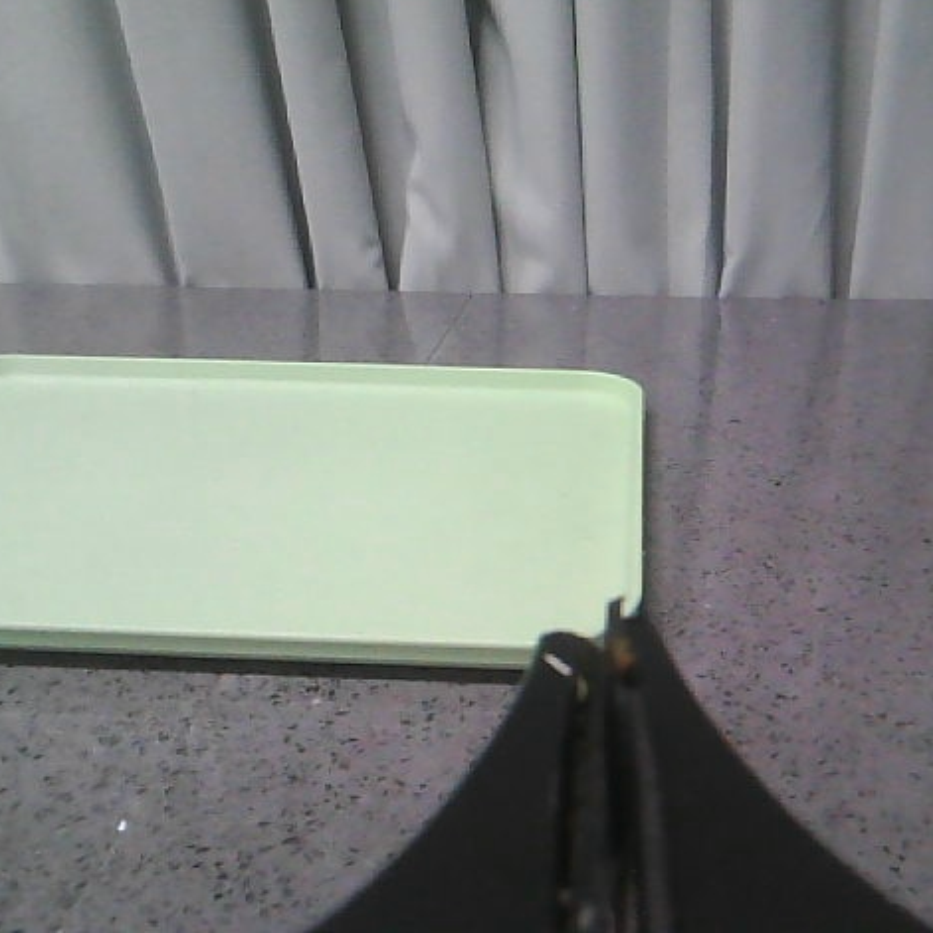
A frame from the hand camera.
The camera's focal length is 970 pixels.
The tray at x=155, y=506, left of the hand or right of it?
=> left
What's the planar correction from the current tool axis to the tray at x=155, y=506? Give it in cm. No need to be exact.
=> left 17, down 9
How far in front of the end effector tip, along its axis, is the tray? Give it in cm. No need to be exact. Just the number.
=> 25
